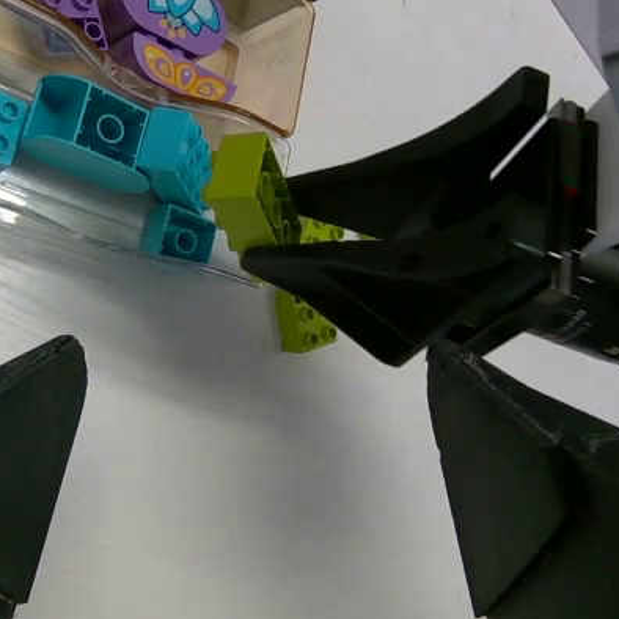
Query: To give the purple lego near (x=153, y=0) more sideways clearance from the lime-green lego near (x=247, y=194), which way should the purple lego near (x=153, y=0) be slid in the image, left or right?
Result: Left.
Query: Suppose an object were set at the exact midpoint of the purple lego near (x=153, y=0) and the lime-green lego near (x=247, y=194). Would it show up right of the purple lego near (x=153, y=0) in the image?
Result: Yes.
